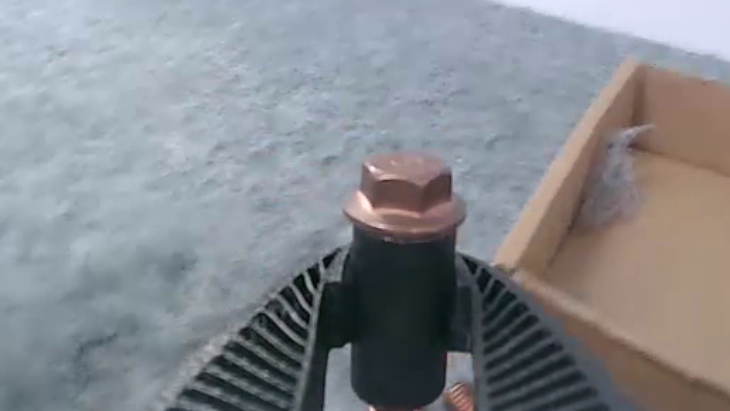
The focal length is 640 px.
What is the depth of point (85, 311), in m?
0.235
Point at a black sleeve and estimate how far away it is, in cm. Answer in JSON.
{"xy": [398, 322], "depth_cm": 11.6}
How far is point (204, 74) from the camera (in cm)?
38.8
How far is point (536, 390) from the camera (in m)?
0.087
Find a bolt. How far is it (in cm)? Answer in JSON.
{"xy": [406, 192], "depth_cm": 11.0}
